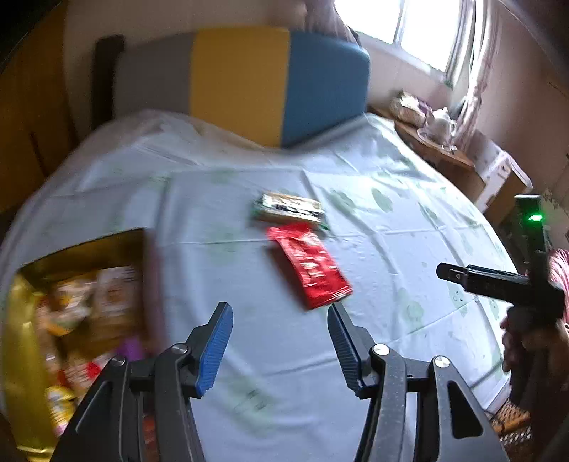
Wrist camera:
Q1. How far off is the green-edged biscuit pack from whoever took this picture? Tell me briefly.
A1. Depth: 31.2cm.

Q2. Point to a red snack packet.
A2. (308, 266)

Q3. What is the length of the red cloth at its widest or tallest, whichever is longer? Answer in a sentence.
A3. There isn't a red cloth in this view.

